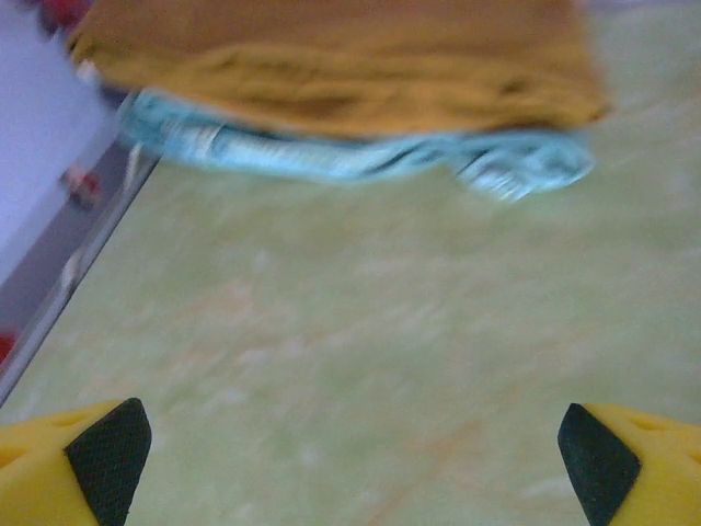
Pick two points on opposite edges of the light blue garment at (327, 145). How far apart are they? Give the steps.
Physical size ≈ 35.8 cm
Endpoints: (120, 125), (588, 171)
Apparent size = sqrt((588 - 120)^2 + (171 - 125)^2) = 470 px
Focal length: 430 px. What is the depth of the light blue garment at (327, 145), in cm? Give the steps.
Distance from the camera = focal length * physical size / apparent size = 430 * 35.8 / 470 = 32.8 cm
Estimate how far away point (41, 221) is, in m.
0.360
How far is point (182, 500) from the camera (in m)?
0.198
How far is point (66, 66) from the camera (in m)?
0.381
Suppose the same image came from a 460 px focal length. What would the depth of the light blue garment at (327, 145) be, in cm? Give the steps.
Distance from the camera = focal length * physical size / apparent size = 460 * 35.8 / 470 = 35.0 cm
